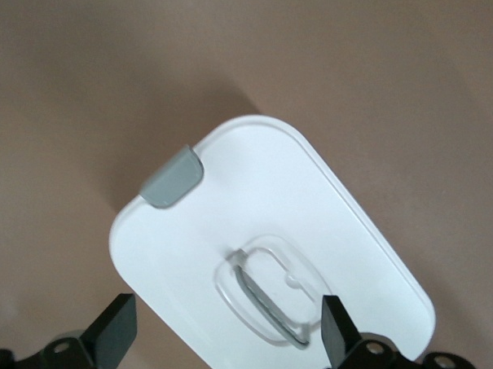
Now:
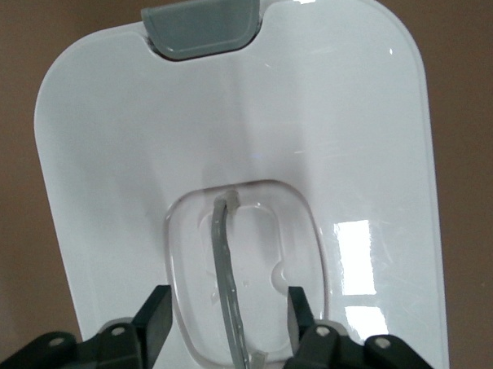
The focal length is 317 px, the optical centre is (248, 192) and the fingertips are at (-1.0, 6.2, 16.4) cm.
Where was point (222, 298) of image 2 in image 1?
[261, 312]
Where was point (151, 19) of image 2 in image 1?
[147, 195]
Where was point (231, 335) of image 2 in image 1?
[277, 327]
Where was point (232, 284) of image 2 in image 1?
[265, 302]
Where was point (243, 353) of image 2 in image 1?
[290, 332]
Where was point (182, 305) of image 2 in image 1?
[247, 319]
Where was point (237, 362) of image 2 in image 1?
[288, 339]
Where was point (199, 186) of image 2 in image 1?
[221, 258]
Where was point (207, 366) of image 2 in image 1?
[278, 344]
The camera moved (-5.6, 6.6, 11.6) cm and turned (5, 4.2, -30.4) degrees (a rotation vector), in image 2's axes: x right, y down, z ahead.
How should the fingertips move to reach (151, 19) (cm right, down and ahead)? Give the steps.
In image 1: (147, 195)
Lens distortion: small
With the camera's turn undone = (147, 195) rotated by (-5, -4.2, 30.4) degrees = (128, 163)
Shift in y = 163 - 19 = 144 px
Pixels from centre = 163 - 192 = -29 px
Depth = (focal length × move down - pixels from centre × move ahead) / shift = (317 × 6.6 - (-29) × 11.6) / 144 = (2092.2 - (-336.4)) / 144 = 2428.6 / 144 = 16.9 cm
Right of the camera = (x - centre x) × depth / focal length = (151 - 248) × 16.9 / 317 = -5.2 cm
Down from the camera = (y - centre y) × depth / focal length = (19 - 192) × 16.9 / 317 = -9.2 cm
Offset = (right, down, depth) - fingertips = (-5.2, -9.2, 16.9) - (-1.0, 6.2, 16.4) = (-4.2, -15.4, 0.5) cm
Would closing now pinch that exact spot? no
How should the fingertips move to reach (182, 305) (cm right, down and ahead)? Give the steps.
In image 1: (247, 319)
Lens distortion: small
With the camera's turn undone = (247, 319) rotated by (-5, -4.2, 30.4) degrees = (149, 327)
Shift in x = 149 - 182 = -33 px
Pixels from centre = 149 - 248 = -99 px
Depth = (focal length × move right - pixels from centre × move ahead) / shift = (317 × (-5.6) - (-99) × 11.6) / (-33) = (-1775.2 - (-1148.4)) / (-33) = -626.8 / (-33) = 19.0 cm
Right of the camera = (x - centre x) × depth / focal length = (182 - 248) × 19.0 / 317 = -4.0 cm
Down from the camera = (y - centre y) × depth / focal length = (305 - 192) × 19.0 / 317 = 6.8 cm
Offset = (right, down, depth) - fingertips = (-4.0, 6.8, 19.0) - (-1.0, 6.2, 16.4) = (-3.0, 0.6, 2.6) cm
Would closing now pinch that exact spot? no
